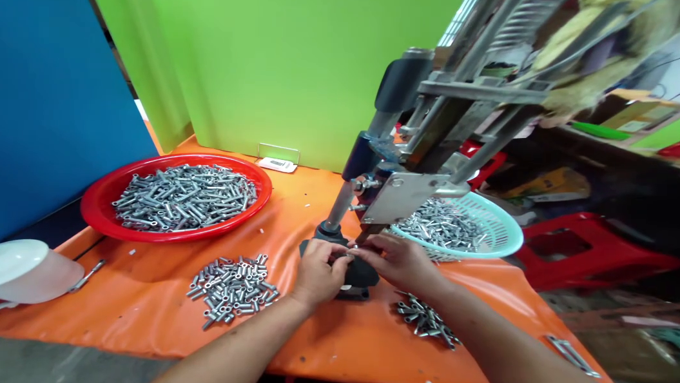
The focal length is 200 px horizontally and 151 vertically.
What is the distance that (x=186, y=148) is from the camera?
62.4 cm

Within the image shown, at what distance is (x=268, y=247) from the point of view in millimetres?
381

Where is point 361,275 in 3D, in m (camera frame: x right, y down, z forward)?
(0.035, 0.194, 0.351)

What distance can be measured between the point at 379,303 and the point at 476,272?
0.744 ft

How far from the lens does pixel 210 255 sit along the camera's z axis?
0.327 metres

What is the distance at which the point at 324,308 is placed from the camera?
1.025 feet

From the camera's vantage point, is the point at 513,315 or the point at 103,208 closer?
the point at 103,208

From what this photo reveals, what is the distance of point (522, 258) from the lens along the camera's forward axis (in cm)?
141.5

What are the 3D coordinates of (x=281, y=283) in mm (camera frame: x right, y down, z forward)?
(-101, 215, 322)

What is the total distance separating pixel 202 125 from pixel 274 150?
0.837 feet

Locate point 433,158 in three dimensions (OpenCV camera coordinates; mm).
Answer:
(70, -33, 188)

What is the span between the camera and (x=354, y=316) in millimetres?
314

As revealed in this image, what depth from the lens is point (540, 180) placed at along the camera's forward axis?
2.030 meters

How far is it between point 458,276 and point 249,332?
411mm

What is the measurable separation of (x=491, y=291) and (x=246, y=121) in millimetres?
786

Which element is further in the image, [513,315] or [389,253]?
[513,315]

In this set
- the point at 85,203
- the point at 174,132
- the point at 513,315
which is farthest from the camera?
the point at 174,132

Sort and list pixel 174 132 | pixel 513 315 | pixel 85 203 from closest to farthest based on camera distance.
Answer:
pixel 85 203 → pixel 513 315 → pixel 174 132

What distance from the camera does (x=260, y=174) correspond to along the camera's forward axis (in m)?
0.442

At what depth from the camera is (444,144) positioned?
0.177 meters

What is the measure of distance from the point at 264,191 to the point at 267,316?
0.918ft

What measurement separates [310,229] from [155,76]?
26.51 inches
